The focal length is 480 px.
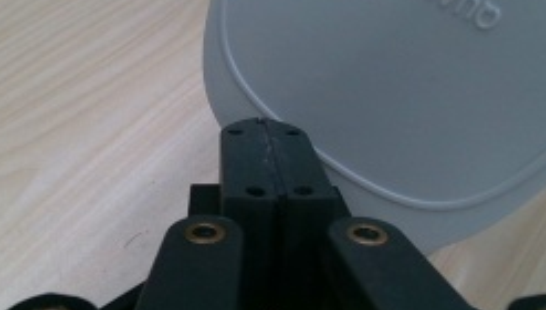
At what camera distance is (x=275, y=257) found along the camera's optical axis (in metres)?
0.087

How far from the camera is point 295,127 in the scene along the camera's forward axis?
4.59 inches

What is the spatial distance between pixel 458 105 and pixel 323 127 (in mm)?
32

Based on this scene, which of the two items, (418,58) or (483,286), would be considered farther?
(483,286)

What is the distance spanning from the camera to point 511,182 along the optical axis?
117mm

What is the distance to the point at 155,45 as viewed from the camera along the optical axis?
0.876 ft

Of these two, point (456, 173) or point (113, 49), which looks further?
point (113, 49)

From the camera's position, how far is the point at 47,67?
0.246 meters

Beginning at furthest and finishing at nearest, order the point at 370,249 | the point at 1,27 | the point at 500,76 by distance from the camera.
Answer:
the point at 1,27, the point at 500,76, the point at 370,249

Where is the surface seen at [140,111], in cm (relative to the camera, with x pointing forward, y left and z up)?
(23.8, 6.8, 2.2)

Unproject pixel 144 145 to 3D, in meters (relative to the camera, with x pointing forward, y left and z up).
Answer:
(0.228, 0.062, 0.005)

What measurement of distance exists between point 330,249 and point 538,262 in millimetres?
187

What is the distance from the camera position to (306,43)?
0.374ft

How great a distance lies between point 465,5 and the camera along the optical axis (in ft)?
0.372

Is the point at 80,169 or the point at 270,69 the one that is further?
the point at 80,169

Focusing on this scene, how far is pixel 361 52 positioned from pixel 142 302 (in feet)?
0.250

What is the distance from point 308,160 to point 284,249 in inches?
0.83

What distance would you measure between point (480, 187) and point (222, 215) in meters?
0.069

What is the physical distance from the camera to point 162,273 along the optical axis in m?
0.065

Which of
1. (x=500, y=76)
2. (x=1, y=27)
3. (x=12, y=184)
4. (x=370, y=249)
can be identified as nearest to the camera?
(x=370, y=249)

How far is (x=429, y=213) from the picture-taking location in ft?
0.352

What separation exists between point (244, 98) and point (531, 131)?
0.222 ft

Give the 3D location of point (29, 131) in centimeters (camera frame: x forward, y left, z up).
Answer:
(22.2, 11.8, 1.1)
